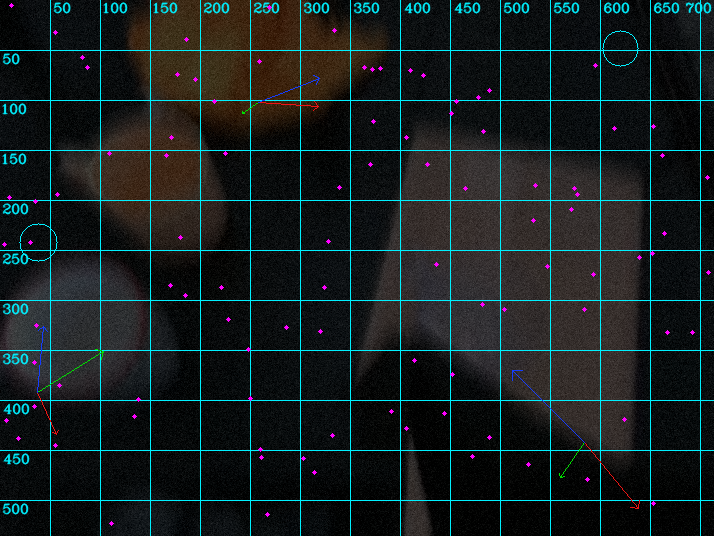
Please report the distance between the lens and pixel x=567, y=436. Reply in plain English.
From where the picture was taken, pixel x=567, y=436 is about 6.3 centimeters away.
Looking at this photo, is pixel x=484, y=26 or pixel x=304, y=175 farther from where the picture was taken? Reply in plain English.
Between pixel x=484, y=26 and pixel x=304, y=175, the greater distance from the camera belongs to pixel x=484, y=26.
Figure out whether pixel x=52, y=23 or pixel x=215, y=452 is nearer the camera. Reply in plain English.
In the depth comparison of pixel x=215, y=452 and pixel x=52, y=23, the closer one is pixel x=215, y=452.
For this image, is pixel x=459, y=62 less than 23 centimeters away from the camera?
no
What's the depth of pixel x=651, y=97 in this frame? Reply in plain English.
In this image, the depth of pixel x=651, y=97 is roughly 50.7 centimeters.
